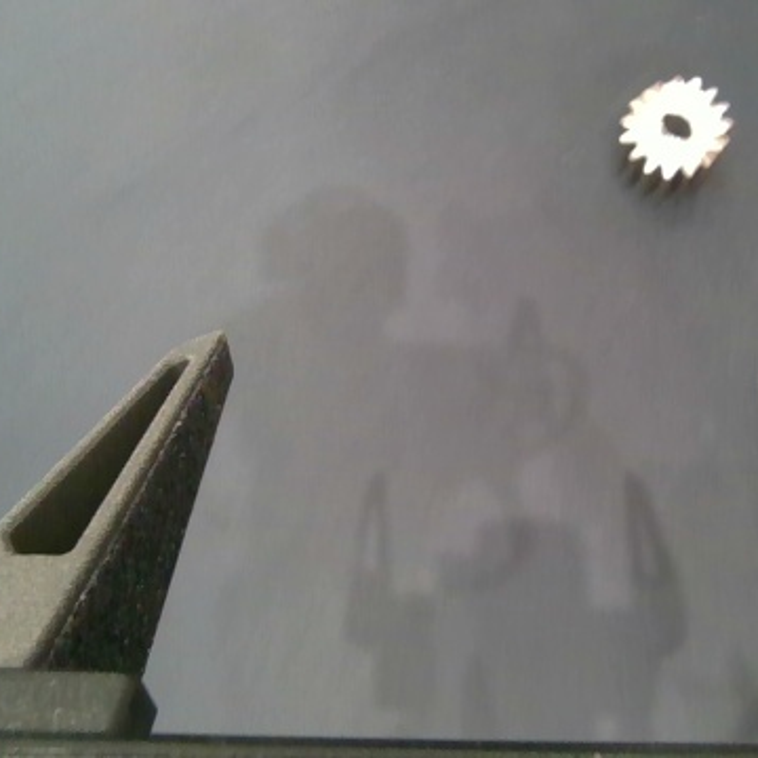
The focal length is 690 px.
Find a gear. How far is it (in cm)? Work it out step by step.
Location: (676, 125)
Opposite edges: (642, 161), (715, 88)
Apparent size = sqrt((715 - 642)**2 + (161 - 88)**2) = 103 px
Physical size ~ 4.4 cm
Depth = focal length * physical size / apparent size = 690 * 4.4 / 103 = 29.5 cm
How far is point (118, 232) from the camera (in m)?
0.315
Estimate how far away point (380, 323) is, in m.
0.300
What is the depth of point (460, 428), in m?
0.291
